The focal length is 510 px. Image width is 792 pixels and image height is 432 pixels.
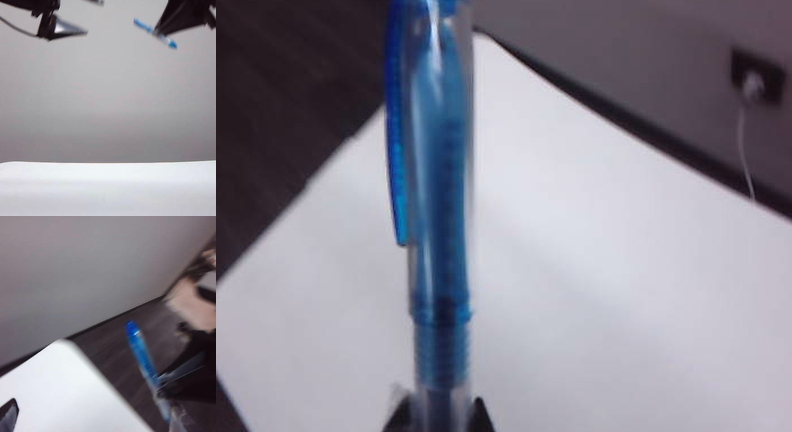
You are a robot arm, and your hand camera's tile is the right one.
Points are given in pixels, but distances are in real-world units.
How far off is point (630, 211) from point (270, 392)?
0.38 metres

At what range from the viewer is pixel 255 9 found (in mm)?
1978

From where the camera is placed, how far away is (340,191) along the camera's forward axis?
58.1 cm

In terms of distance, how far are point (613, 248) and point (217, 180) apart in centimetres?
150.5

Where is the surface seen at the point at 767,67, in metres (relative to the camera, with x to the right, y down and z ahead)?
(0.401, -0.226, 0.796)

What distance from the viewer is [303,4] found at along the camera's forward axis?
6.201 ft

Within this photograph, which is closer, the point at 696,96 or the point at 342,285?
the point at 342,285

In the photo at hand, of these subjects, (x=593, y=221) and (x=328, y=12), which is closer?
(x=593, y=221)

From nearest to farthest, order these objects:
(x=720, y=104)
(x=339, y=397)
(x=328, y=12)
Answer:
1. (x=339, y=397)
2. (x=720, y=104)
3. (x=328, y=12)

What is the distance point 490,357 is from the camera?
17.44 inches

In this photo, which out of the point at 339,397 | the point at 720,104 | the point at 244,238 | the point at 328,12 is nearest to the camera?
the point at 339,397

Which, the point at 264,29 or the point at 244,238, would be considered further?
the point at 264,29

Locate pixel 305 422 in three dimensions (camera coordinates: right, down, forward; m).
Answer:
(-0.177, 0.185, 0.463)

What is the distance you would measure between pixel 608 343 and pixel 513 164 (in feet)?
0.67

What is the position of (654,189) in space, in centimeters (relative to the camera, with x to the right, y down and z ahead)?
(13.6, -2.3, 46.6)

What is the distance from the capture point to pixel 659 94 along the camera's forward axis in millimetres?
1076

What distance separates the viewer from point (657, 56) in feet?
3.23

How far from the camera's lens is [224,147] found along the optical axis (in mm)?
1650

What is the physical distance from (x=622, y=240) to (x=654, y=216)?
3.6 centimetres

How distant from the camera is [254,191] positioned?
1511 mm

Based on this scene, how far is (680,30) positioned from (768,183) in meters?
0.36

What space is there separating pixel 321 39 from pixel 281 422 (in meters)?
1.57

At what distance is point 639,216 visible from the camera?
0.46m
